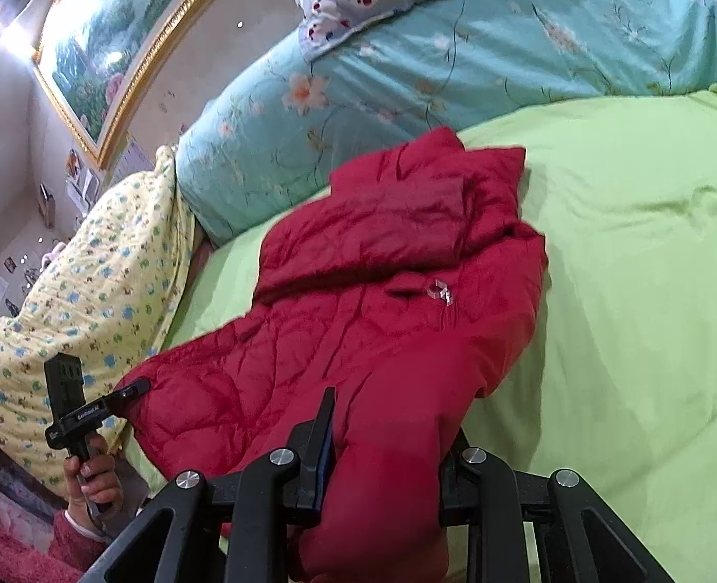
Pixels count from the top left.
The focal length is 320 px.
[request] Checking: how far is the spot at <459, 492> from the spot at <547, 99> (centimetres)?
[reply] 64.2 cm.
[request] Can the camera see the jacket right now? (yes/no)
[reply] Yes.
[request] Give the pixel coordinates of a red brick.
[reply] No red brick in view.
